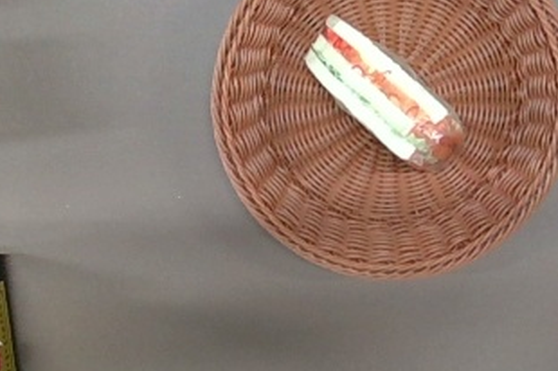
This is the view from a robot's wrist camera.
**What is the Euclidean distance between the basket at pixel <267, 157> and the sandwich at pixel <377, 92>?
[1] 132 mm [2] 241 mm [3] 804 mm [4] 440 mm**
1

**is the sandwich at pixel <377, 92> over 20 mm wide
[1] Yes [2] No**
1

